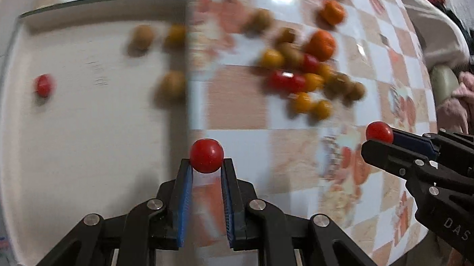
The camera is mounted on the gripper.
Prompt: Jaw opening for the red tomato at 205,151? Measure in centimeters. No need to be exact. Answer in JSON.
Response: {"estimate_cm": 2}

